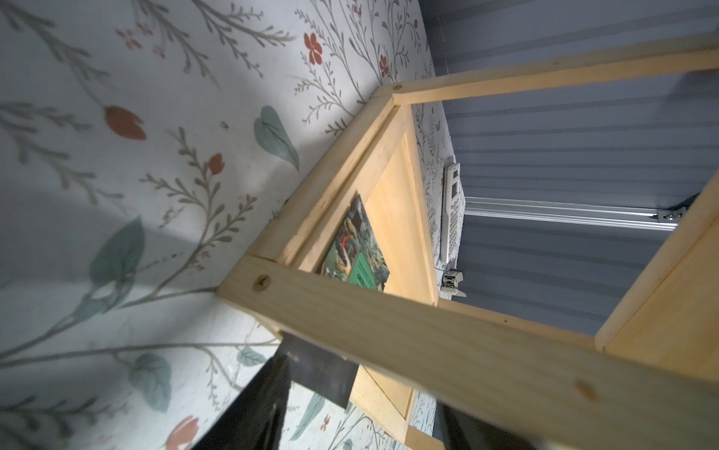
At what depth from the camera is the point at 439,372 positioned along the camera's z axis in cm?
6.0

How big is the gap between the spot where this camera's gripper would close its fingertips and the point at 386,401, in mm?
163

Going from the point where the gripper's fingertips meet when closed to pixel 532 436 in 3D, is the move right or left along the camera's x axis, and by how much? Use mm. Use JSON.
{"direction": "right", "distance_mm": 34}

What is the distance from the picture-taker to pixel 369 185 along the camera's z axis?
0.157 m

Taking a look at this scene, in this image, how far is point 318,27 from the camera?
138 millimetres

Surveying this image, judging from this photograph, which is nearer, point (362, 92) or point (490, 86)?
point (490, 86)

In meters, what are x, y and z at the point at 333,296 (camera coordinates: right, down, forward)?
(-0.008, 0.022, 0.084)

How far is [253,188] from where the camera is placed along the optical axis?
11.3cm

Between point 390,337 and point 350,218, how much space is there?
3.08 inches

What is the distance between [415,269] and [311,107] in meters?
0.205

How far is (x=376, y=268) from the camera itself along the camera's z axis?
0.577 ft

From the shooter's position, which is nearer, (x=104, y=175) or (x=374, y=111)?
(x=104, y=175)

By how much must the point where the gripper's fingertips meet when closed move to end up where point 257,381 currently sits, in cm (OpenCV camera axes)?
(-3.1, -0.5, -1.8)

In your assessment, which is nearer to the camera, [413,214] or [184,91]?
[184,91]

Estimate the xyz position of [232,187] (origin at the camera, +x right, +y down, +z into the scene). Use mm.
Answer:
(-52, -14, 104)

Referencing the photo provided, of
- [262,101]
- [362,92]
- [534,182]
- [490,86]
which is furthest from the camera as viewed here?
[534,182]

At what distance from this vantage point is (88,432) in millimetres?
73

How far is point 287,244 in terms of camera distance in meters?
0.109

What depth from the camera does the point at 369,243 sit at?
0.162 metres

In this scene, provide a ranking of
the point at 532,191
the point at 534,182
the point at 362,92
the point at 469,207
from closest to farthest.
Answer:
the point at 362,92 < the point at 534,182 < the point at 532,191 < the point at 469,207

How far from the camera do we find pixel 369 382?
189 mm

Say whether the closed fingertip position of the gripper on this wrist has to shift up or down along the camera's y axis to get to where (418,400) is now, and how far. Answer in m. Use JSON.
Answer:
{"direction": "down", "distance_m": 0.238}

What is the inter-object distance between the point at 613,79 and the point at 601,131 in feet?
1.224

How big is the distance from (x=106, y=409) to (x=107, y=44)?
0.099m

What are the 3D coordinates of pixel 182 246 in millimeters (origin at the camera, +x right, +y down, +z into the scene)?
(-63, 7, 91)

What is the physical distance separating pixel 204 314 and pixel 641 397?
0.126 meters

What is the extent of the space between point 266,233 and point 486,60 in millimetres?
371
